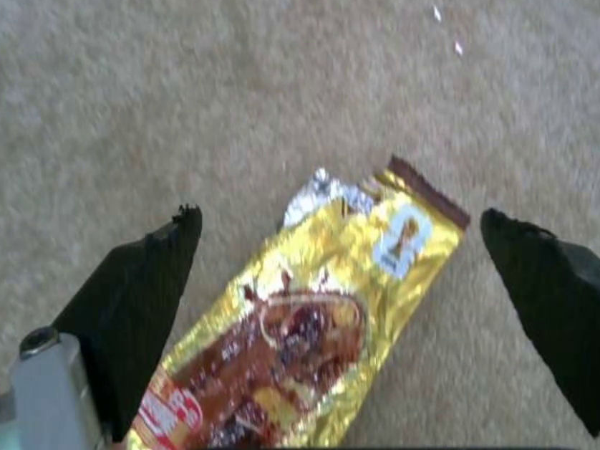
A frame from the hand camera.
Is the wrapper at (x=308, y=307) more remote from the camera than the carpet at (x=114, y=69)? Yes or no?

no

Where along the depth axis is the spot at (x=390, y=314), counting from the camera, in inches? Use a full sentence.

The spot at (x=390, y=314) lies at roughly 6.3 in from the camera.

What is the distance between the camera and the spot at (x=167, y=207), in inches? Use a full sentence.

In this image, the depth of the spot at (x=167, y=207) is roughly 7.0 in.

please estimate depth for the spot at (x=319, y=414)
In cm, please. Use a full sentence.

Looking through the camera, the spot at (x=319, y=414) is about 14.4 cm away.

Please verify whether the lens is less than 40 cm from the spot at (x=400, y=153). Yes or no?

yes

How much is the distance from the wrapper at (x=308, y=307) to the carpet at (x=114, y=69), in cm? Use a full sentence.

Going straight from the wrapper at (x=308, y=307) to the carpet at (x=114, y=69) covers 15.0 cm.

